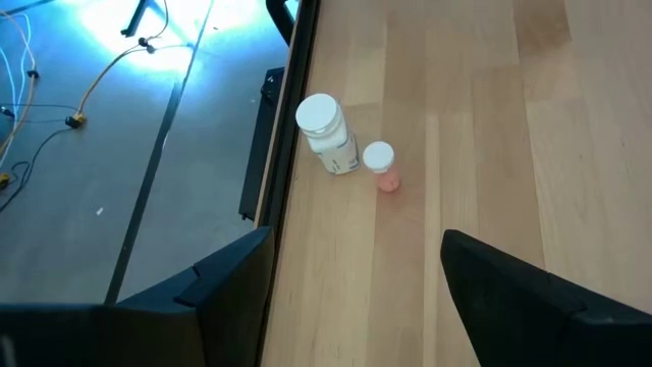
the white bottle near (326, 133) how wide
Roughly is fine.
~4 cm
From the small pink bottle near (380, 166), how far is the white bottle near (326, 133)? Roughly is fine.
~6 cm
